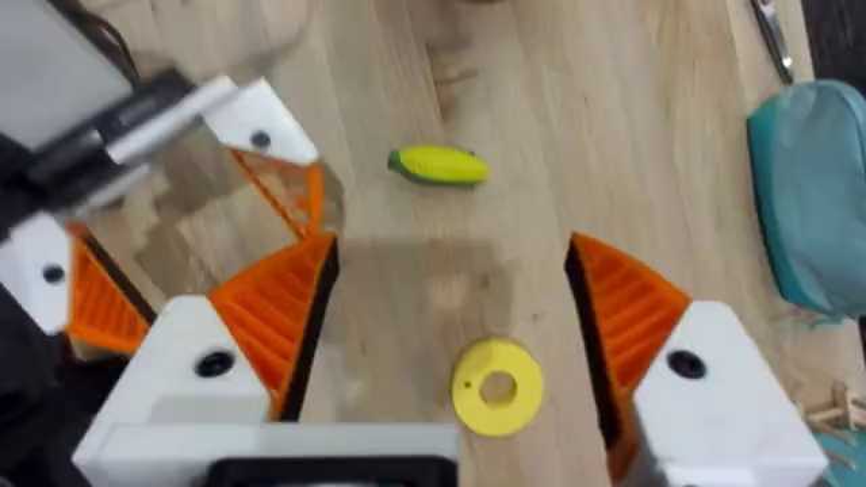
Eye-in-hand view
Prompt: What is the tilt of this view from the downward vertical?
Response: Approximately 9 degrees.

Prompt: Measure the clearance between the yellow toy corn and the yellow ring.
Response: Approximately 5.8 inches.

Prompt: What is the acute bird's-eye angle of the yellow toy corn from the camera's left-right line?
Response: Approximately 3 degrees.

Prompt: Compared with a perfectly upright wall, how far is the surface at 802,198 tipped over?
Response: Approximately 27 degrees.

